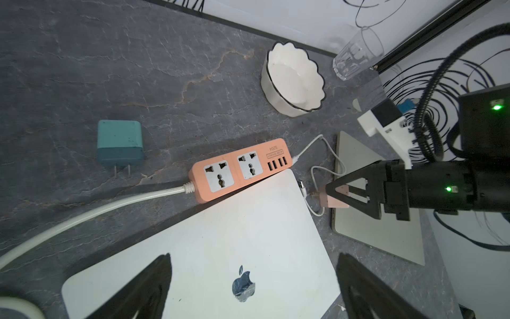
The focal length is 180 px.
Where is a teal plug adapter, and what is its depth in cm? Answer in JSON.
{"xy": [119, 134], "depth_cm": 20.0}
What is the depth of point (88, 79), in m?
0.22
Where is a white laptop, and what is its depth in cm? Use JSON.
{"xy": [255, 231], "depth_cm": 25.6}
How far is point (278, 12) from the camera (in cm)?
39.4
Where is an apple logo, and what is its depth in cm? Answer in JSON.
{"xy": [243, 287], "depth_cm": 23.0}
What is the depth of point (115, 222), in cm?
20.0
